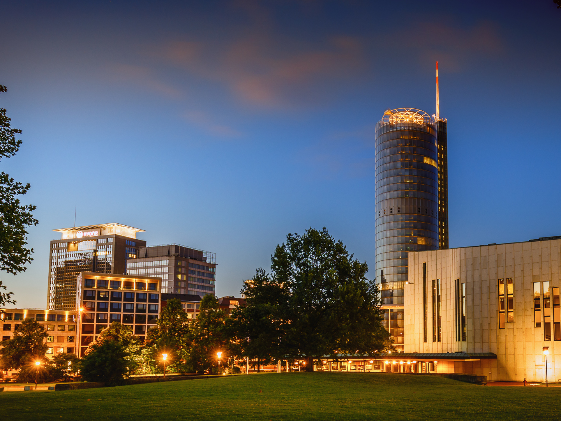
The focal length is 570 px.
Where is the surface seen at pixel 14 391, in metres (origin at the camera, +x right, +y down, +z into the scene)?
(-31.51, 21.44, 69.72)

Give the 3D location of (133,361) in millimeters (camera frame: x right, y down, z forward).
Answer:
(-17720, 18174, 70062)

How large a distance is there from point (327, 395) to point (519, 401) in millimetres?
11928

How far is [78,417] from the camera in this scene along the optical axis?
2393 centimetres

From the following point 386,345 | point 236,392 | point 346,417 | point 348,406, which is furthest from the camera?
point 386,345

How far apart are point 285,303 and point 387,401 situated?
29.4m

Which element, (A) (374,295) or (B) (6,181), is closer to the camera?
(B) (6,181)

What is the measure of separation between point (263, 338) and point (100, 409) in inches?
1235

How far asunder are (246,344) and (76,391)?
23.8 m

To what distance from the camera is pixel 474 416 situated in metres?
22.8

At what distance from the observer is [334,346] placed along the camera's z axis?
56.8 m

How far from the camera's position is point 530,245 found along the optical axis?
76.1 m

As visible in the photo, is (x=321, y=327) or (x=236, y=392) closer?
(x=236, y=392)

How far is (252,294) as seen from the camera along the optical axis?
204ft

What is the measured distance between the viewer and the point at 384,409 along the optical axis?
86.0 feet

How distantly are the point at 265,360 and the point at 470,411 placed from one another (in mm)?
37649

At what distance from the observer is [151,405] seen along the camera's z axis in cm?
2890

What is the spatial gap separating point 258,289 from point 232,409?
34305 millimetres

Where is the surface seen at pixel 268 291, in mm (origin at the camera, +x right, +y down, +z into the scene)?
(-1261, 8611, 60702)

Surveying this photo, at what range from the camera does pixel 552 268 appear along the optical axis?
73691 mm

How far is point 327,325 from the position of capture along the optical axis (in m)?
56.3

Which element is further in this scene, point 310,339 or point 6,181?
point 310,339

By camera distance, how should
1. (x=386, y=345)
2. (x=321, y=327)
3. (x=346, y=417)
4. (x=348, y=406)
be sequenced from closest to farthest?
1. (x=346, y=417)
2. (x=348, y=406)
3. (x=321, y=327)
4. (x=386, y=345)
